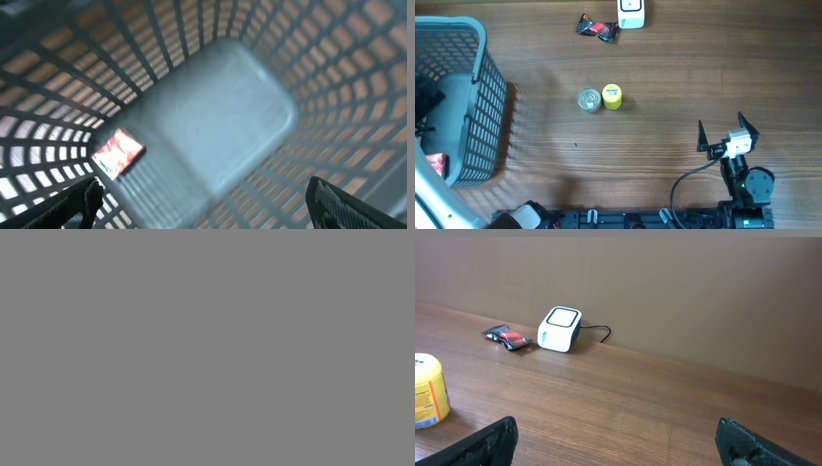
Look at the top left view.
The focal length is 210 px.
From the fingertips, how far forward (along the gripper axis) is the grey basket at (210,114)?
Roughly 10.8 in ahead of the tips.
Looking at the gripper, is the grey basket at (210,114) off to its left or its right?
Right, I think.
